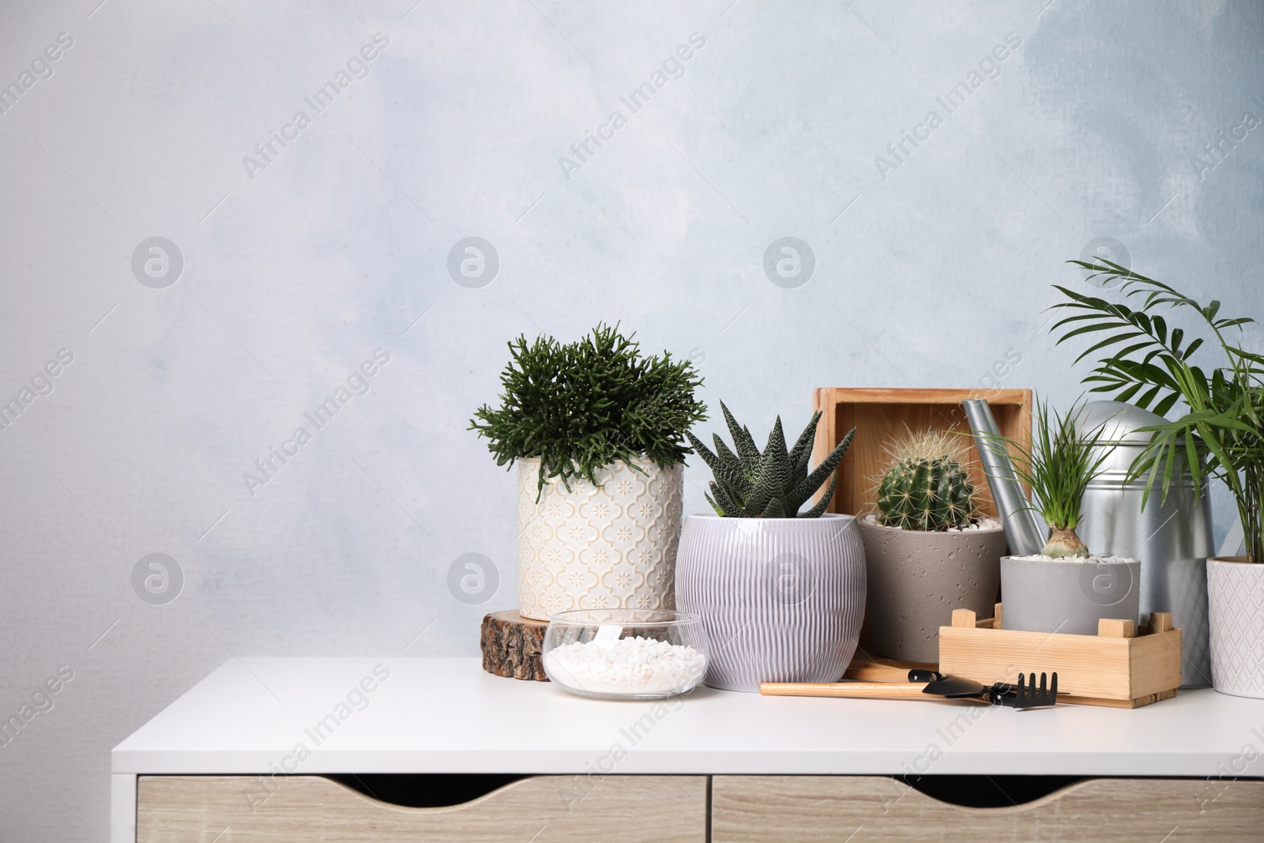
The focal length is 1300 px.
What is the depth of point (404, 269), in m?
1.18
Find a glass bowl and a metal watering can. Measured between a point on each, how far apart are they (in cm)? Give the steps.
Glass bowl: pixel (626, 652), depth: about 92.5 cm
Metal watering can: pixel (1122, 521), depth: about 99.6 cm
Offset across the image: about 38.8 cm
Depth offset = 99.6 - 92.5 = 7.1 cm
Distance = sqrt(offset across the image^2 + depth offset^2) = sqrt(38.8^2 + 7.1^2) = 39.4 cm
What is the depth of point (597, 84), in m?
1.20
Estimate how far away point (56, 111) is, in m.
1.17
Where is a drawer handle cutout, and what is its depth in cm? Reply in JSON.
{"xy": [426, 786], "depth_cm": 94.1}
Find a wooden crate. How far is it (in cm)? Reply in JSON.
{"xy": [1071, 659], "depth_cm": 93.3}
